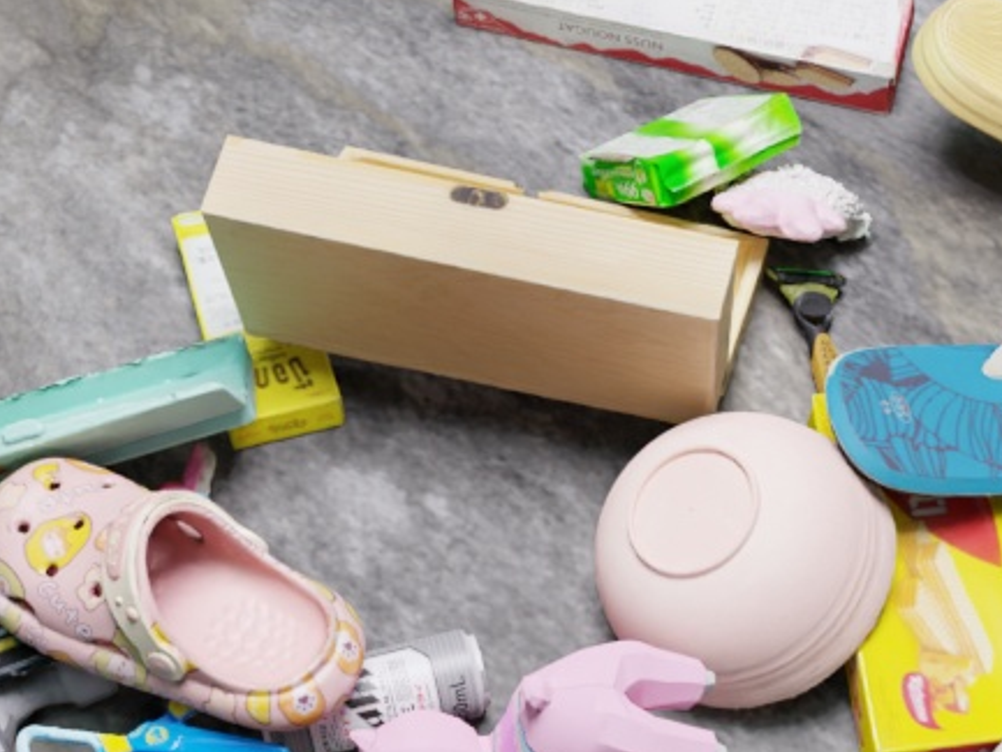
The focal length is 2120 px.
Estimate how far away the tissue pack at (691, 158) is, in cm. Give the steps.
Endpoints: (588, 194), (794, 105)
Real size ≈ 12.6 cm
Size in pixels = sqrt((794 - 588)^2 + (194 - 105)^2) = 224 px
Distance = focal length * real size / size in pixels = 2120 * 12.6 / 224 = 119.2 cm
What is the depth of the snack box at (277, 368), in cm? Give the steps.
Endpoints: (193, 210), (262, 447)
Real size ≈ 13.3 cm
Size in pixels = sqrt((262 - 193)^2 + (447 - 210)^2) = 247 px
Distance = focal length * real size / size in pixels = 2120 * 13.3 / 247 = 114.2 cm
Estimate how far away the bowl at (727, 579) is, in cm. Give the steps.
Endpoints: (594, 556), (897, 556)
Real size ≈ 14.5 cm
Size in pixels = 897 - 594 = 303 px
Distance = focal length * real size / size in pixels = 2120 * 14.5 / 303 = 101.5 cm
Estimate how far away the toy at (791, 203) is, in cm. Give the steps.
Endpoints: (713, 197), (873, 223)
Real size ≈ 8.9 cm
Size in pixels = sqrt((873 - 713)^2 + (223 - 197)^2) = 162 px
Distance = focal length * real size / size in pixels = 2120 * 8.9 / 162 = 116.5 cm
